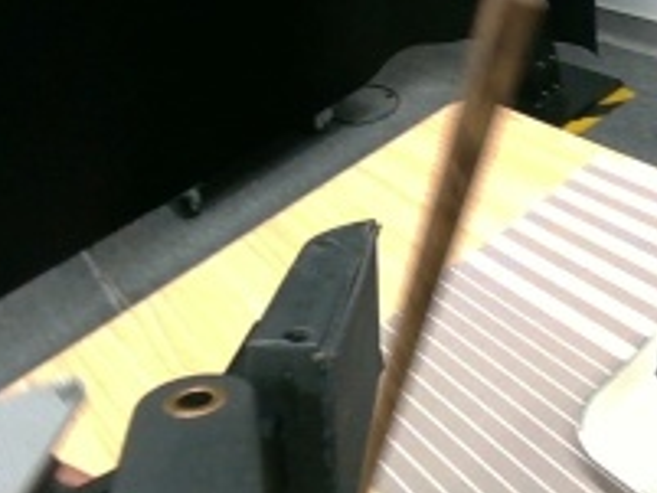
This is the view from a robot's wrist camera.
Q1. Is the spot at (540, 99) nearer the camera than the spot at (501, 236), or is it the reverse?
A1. spot at (501, 236)

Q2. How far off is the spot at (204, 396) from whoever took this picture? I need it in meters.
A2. 0.07

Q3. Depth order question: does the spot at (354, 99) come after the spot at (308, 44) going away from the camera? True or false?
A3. True

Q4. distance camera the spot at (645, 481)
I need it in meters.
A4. 0.32

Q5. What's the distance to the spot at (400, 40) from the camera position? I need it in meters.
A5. 1.78

